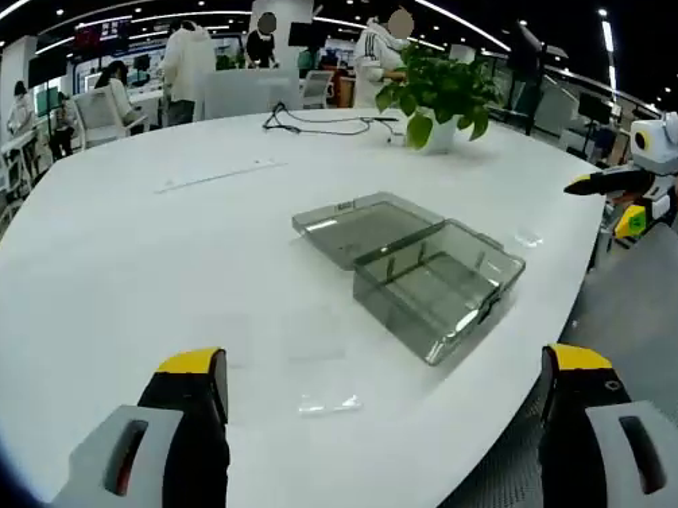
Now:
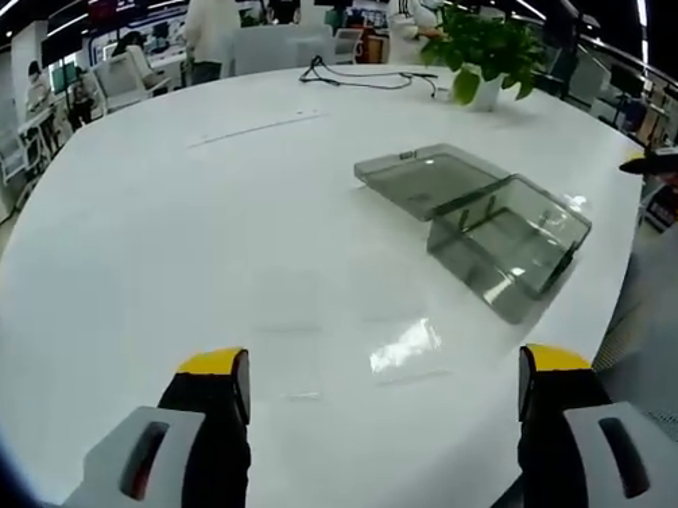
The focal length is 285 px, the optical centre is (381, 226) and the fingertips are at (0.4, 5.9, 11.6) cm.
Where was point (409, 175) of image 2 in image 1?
[345, 225]
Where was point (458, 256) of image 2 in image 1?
[378, 304]
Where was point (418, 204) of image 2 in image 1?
[346, 254]
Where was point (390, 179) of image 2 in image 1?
[325, 230]
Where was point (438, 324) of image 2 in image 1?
[357, 366]
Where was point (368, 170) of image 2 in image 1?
[305, 222]
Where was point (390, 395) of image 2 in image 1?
[309, 427]
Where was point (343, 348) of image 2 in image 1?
[270, 384]
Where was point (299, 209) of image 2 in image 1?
[242, 258]
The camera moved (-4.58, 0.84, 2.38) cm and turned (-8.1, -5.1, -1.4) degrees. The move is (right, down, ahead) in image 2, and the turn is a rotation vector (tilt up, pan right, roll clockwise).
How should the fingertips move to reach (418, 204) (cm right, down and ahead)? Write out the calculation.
In image 1: (346, 254)
Lens distortion: small
Corrected for the turn = (346, 254) rotated by (8.1, 5.1, 1.4) degrees = (371, 213)
Shift in x = 371 - 418 = -47 px
Pixels from centre = 371 - 381 = -10 px
Depth = (focal length * move right - pixels from centre * move ahead) / shift = (285 * (-4.58) - (-10) * 2.38) / (-47) = (-1305.3 - (-23.8)) / (-47) = -1281.5 / (-47) = 27.3 cm
Right of the camera = (x - centre x) * depth / focal length = (418 - 381) * 27.3 / 285 = 3.5 cm
Down from the camera = (y - centre y) * depth / focal length = (204 - 226) * 27.3 / 285 = -2.1 cm
Offset = (right, down, depth) - fingertips = (3.5, -2.1, 27.3) - (0.4, 5.9, 11.6) = (3.1, -8.0, 15.7) cm
If I closed now, would that point be between the fingertips? no
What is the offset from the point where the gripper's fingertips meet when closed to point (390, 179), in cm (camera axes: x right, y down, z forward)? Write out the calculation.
In image 1: (325, 230)
Lens distortion: small
Corrected for the turn = (325, 230) rotated by (8.1, 5.1, 1.4) degrees = (351, 189)
Shift in x = 351 - 390 = -39 px
Pixels from centre = 351 - 381 = -30 px
Depth = (focal length * move right - pixels from centre * move ahead) / shift = (285 * (-4.58) - (-30) * 2.38) / (-39) = (-1305.3 - (-71.4)) / (-39) = -1233.9 / (-39) = 31.6 cm
Right of the camera = (x - centre x) * depth / focal length = (390 - 381) * 31.6 / 285 = 1.0 cm
Down from the camera = (y - centre y) * depth / focal length = (179 - 226) * 31.6 / 285 = -5.2 cm
Offset = (right, down, depth) - fingertips = (1.0, -5.2, 31.6) - (0.4, 5.9, 11.6) = (0.6, -11.1, 20.0) cm
If I closed now, would that point be between the fingertips? no
